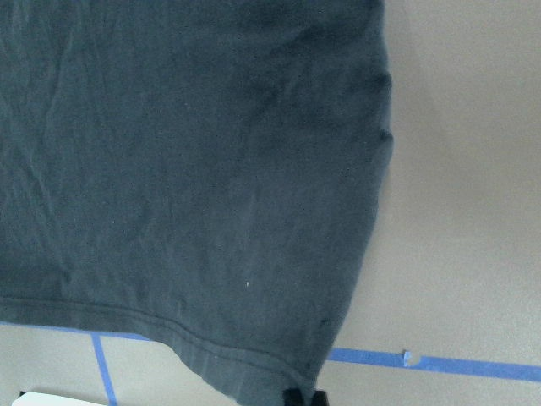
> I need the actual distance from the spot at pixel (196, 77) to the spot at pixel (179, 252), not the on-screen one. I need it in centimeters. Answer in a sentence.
The distance from the spot at pixel (196, 77) to the spot at pixel (179, 252) is 12.2 cm.
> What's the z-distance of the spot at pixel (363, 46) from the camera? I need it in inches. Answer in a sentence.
Measured from the camera, the spot at pixel (363, 46) is 8.2 in away.
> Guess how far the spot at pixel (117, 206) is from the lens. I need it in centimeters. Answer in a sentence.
The camera is separated from the spot at pixel (117, 206) by 29.7 cm.
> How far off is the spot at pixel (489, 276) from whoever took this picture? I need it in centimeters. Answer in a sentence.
From the viewpoint of this photo, the spot at pixel (489, 276) is 21.5 cm away.
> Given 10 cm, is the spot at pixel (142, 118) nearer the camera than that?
Nope
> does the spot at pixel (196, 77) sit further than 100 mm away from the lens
Yep
